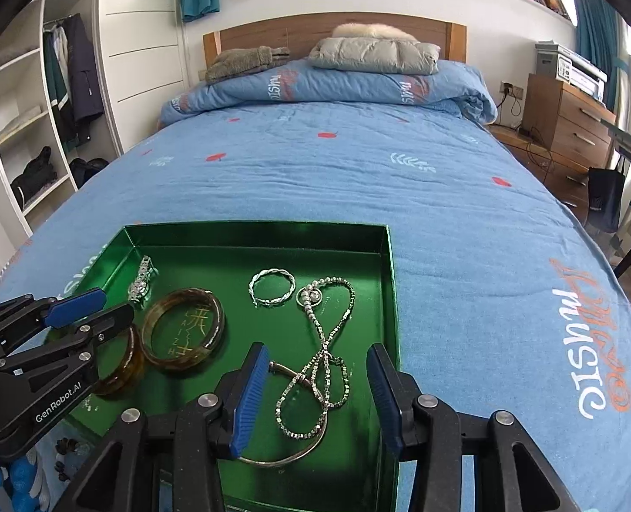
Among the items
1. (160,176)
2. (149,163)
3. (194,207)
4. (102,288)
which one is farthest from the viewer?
(149,163)

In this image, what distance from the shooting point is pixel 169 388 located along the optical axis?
0.503 ft

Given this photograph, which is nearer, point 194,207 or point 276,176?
point 194,207

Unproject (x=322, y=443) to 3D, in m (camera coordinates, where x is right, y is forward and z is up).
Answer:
(0.004, 0.128, -0.108)

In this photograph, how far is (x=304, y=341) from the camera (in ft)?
0.596

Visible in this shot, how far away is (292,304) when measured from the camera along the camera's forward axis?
0.207 meters

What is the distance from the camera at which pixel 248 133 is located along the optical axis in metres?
0.640

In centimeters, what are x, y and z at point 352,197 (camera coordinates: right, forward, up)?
(4.9, 34.5, 7.7)

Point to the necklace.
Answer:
(311, 317)

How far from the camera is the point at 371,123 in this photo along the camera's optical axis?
0.677 metres

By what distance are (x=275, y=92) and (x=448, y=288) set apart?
1101 millimetres

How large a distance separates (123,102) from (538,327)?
5.807 feet

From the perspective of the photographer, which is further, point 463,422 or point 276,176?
point 276,176

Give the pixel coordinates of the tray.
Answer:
(388, 289)

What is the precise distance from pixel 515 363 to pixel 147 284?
13.11 inches

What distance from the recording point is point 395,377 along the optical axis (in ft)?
0.285

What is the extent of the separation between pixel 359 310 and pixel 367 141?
452mm

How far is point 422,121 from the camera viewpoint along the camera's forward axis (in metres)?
0.758

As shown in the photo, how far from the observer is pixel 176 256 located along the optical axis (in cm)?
25.9

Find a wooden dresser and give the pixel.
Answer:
(572, 122)
